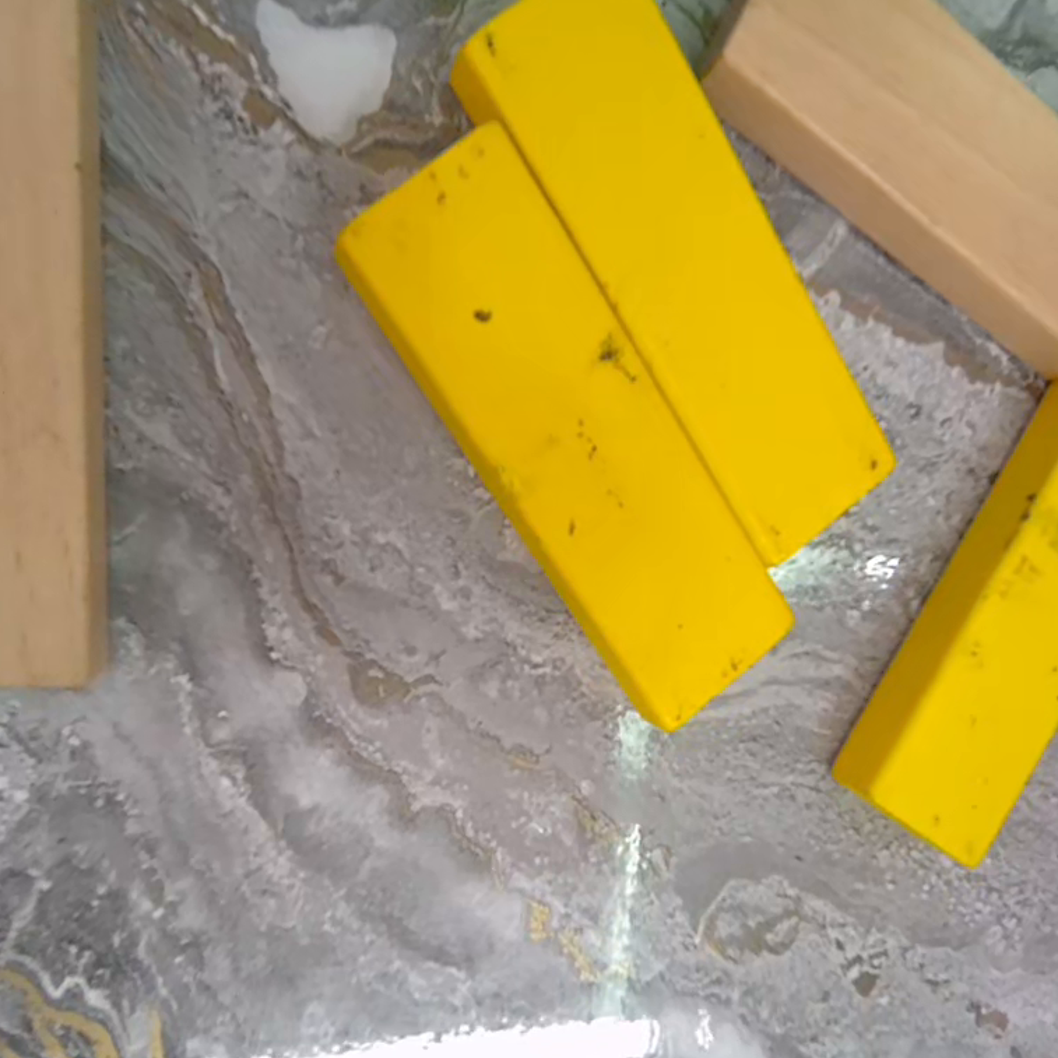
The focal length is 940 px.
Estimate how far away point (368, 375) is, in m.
0.154
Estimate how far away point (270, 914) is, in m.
0.160
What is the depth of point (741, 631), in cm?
16.1
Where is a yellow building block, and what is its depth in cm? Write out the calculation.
Location: (473, 281)
Opposite edges: (411, 180), (737, 676)
Apparent size = √((737 − 411)² + (676 − 180)²) = 594 px
Physical size ≈ 9.0 cm
Distance = focal length × physical size / apparent size = 940 × 9.0 / 594 = 14.2 cm
